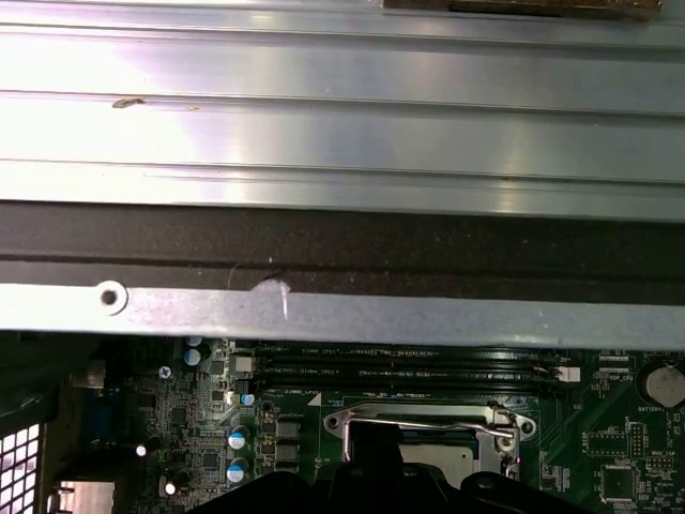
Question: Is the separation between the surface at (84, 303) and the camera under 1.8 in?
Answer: no

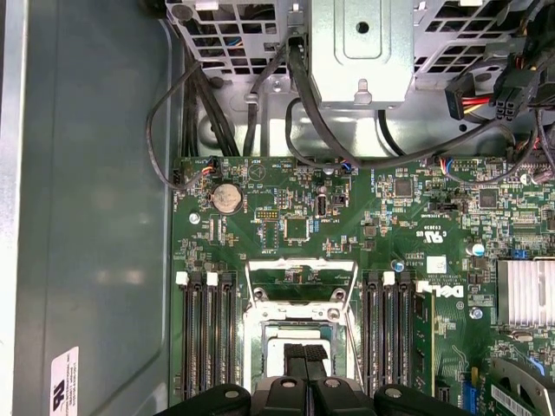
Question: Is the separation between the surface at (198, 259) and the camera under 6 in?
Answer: no

